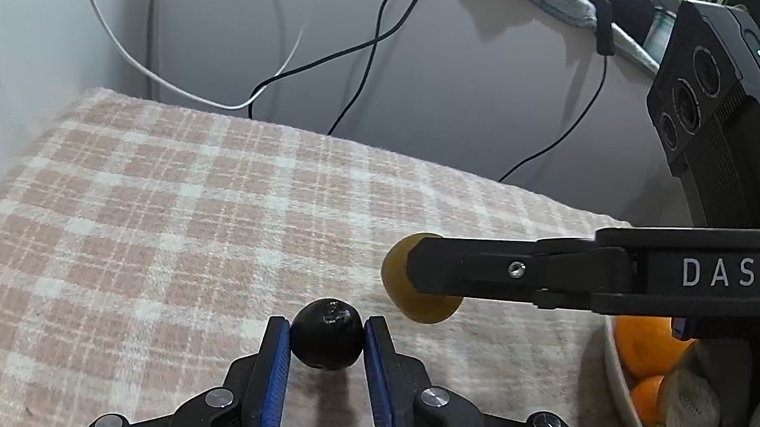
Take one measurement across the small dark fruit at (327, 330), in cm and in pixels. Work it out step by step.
Actual size ≈ 2.5 cm
Edge pixels: (327, 298), (327, 370)
Apparent size = 370 - 298 = 72 px
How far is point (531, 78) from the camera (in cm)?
37.9
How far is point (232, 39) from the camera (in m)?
0.356
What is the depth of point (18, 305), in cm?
11.9
